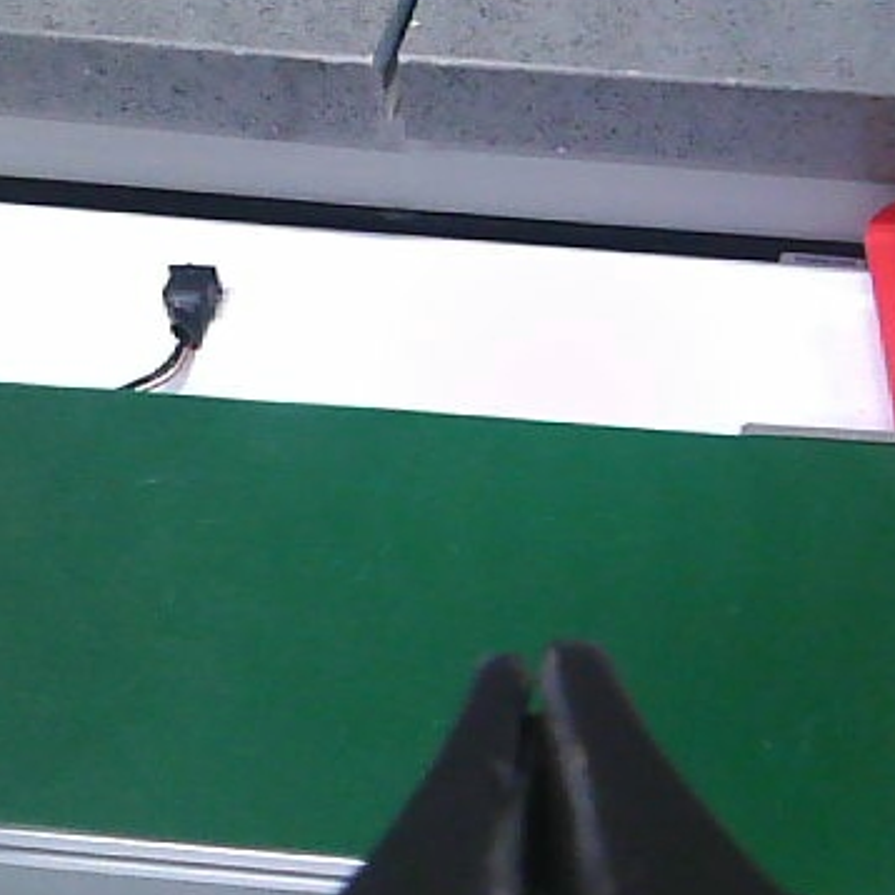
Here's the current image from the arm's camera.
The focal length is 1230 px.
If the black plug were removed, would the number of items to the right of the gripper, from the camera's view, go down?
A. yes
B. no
B
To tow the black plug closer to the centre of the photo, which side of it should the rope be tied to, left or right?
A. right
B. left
A
